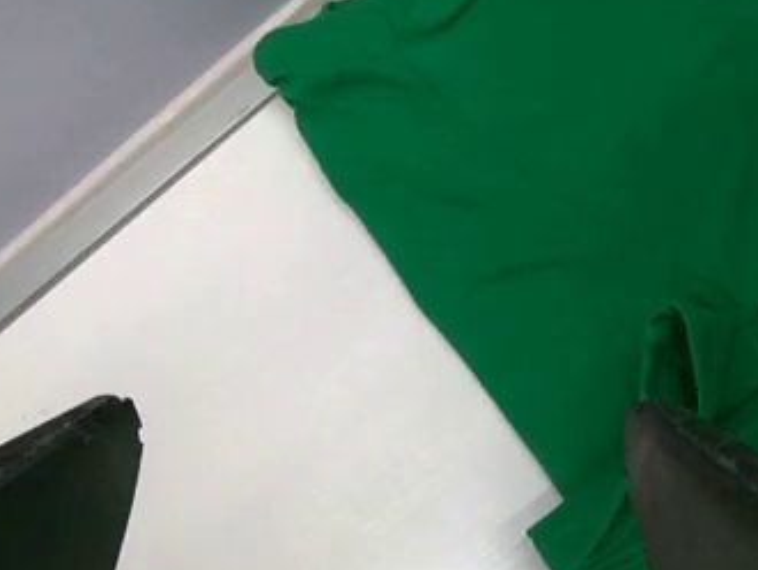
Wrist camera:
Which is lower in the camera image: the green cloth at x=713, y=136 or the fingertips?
the fingertips
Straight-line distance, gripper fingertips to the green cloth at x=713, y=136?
235mm
